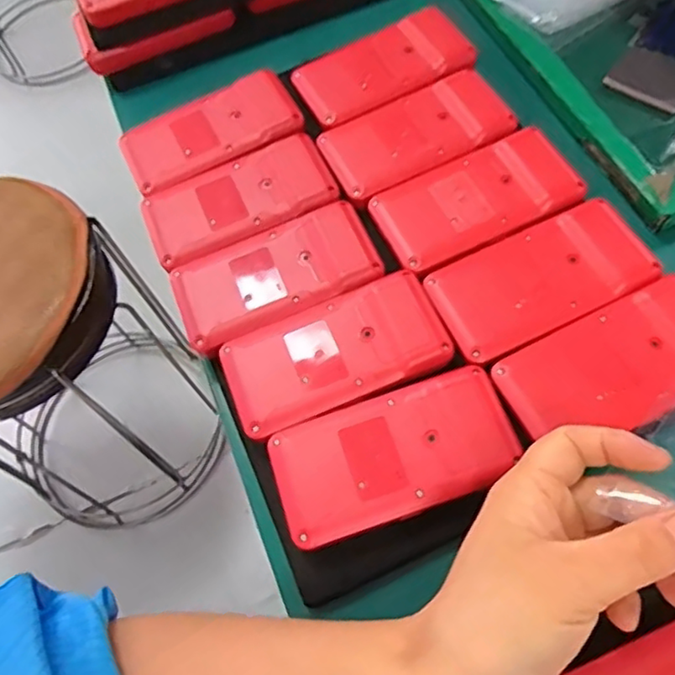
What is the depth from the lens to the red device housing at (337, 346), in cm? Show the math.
Opposite edges: (231, 396), (437, 313)
True span across the view: about 12.3 cm
Span in pixels = sqrt((437 - 231)^2 + (396 - 313)^2) = 222 px
Focal length: about 630 px
Depth = focal length * true span / span in pixels = 630 * 12.3 / 222 = 34.9 cm
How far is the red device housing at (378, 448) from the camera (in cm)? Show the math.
Opposite edges: (279, 496), (508, 417)
True span across the view: about 12.2 cm
Span in pixels = sqrt((508 - 279)^2 + (496 - 417)^2) = 242 px
Depth = focal length * true span / span in pixels = 630 * 12.2 / 242 = 31.8 cm
